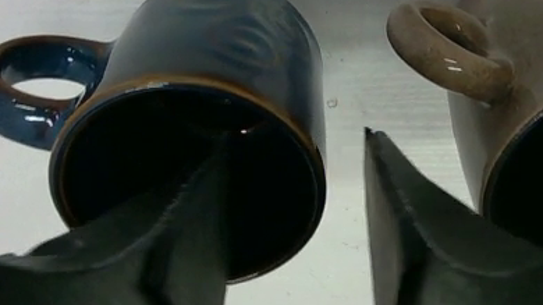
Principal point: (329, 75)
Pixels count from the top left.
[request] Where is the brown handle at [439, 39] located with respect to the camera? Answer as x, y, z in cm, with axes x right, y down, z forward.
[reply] (2.4, -0.8, 11.6)
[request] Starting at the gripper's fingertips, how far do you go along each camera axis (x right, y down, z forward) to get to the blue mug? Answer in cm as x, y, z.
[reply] (-1.7, -2.8, -2.7)
